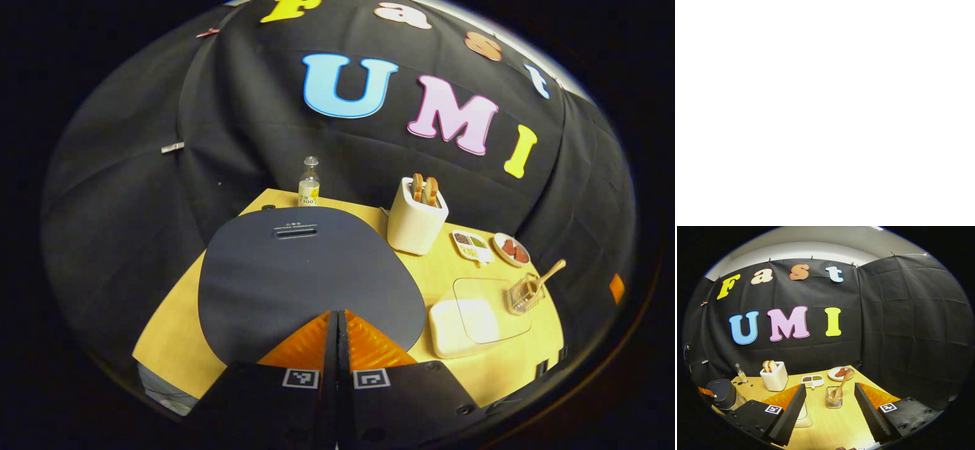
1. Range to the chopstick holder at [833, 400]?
0.353 m
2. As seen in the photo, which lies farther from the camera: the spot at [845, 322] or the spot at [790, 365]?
the spot at [845, 322]
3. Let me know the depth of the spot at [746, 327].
0.700 m
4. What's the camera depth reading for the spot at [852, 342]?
1.077 m
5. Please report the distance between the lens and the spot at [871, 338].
1.061 m
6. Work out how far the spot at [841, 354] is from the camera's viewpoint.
1.033 m
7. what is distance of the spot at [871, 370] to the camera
1.039 m
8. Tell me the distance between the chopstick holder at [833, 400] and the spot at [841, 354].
0.701 m
